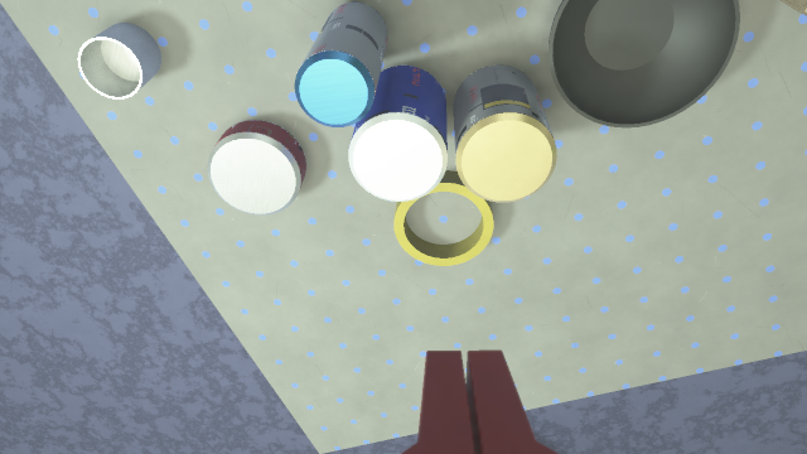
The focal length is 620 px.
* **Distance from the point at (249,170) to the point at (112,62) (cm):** 14.7
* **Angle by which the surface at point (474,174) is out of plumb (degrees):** 90
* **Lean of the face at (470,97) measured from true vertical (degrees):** 0
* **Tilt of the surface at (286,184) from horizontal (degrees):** 0
